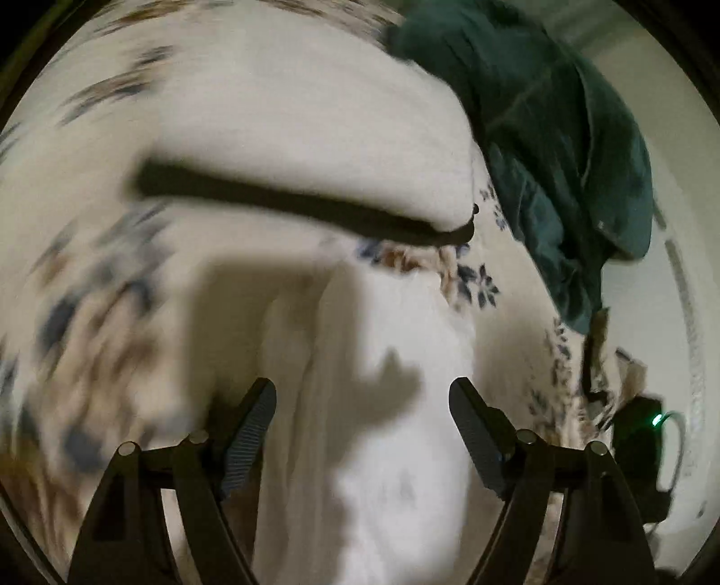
What distance separates the spot at pixel 282,90 from the crumpled green garment at 563,135 (millimeters)? No need to be exact. Approx. 532 millimeters
What is the distance between the spot at pixel 538,226 and the spot at pixel 548,139, measured point to point (millimeters)? No need to be exact. Approx. 176 millimeters
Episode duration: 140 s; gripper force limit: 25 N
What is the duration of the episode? The episode duration is 140 s.
From the camera's point of view, is the crumpled green garment at 563,135 more than 730 millimeters away? No
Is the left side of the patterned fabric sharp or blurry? Blurry
Determine whether the spot at pixel 460,145 is positioned farther from the camera than the spot at pixel 205,97. Yes
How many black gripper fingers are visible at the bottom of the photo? There are two black gripper fingers.
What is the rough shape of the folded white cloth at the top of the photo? It is roughly rectangular with rounded corners.
